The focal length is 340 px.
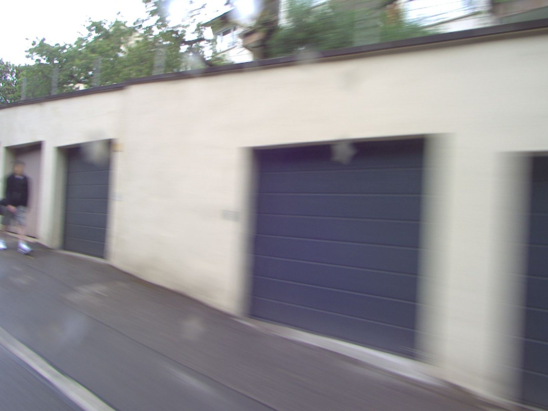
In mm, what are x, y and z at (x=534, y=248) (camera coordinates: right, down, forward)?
(2400, 386, 3206)

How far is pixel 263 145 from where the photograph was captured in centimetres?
444

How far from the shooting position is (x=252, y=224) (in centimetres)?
470

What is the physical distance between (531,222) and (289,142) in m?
2.58

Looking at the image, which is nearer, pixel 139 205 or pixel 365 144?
pixel 365 144

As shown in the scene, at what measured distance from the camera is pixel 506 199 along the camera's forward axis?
3.16 meters

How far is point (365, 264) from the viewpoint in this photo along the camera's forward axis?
152 inches

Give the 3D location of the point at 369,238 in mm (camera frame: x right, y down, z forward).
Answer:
(1078, 357, 3868)

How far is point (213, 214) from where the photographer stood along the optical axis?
482cm

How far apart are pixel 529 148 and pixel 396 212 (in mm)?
1258

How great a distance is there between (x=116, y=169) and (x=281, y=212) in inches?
137

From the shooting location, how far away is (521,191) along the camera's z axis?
328cm

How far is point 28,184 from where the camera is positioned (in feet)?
22.8

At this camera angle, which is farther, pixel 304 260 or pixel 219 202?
pixel 219 202

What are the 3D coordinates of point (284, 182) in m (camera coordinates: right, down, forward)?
(0.14, -0.29, 4.48)

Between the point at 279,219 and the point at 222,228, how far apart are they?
2.78ft

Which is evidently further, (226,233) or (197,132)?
(197,132)

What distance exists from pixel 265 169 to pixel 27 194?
5593 mm

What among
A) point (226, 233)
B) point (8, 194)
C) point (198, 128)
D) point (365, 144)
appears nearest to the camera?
point (365, 144)

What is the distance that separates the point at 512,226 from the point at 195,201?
381 cm

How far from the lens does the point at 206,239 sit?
4.84 metres

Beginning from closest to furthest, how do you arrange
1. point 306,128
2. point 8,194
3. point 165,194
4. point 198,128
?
point 306,128
point 198,128
point 165,194
point 8,194

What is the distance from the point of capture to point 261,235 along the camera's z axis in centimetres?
463
